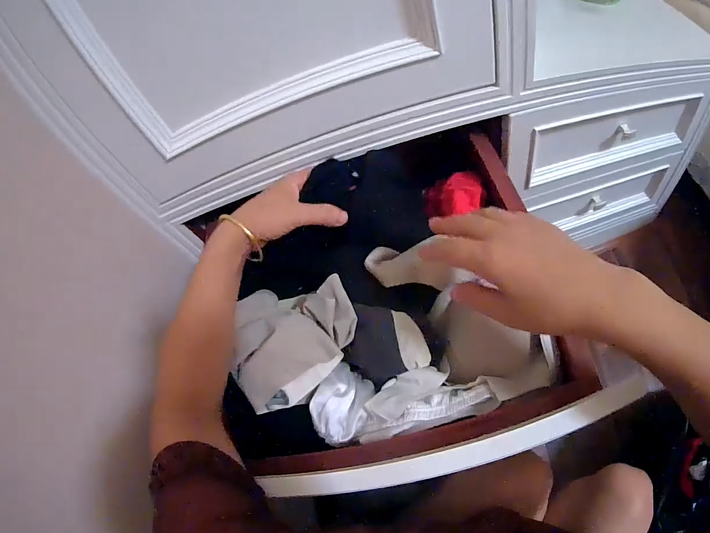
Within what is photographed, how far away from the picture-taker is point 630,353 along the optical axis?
16.9 centimetres

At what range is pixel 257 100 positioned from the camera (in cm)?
31.9

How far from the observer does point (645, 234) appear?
73.9cm

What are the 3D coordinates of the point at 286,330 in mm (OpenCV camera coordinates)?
(-73, 68, 378)

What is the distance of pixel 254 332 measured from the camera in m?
0.379

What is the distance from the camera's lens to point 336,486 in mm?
264

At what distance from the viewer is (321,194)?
0.382 meters

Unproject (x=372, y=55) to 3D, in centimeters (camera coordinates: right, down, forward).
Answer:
(1.2, -20.3, 30.4)

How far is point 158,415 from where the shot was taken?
282 mm

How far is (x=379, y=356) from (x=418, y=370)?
0.148ft

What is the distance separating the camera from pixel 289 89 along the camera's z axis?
1.033 ft

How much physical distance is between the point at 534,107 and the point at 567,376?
0.318 metres

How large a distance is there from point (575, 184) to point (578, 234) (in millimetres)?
234

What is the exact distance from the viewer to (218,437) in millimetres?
291

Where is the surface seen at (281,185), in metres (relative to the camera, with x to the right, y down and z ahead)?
(-0.082, -0.087, 0.382)
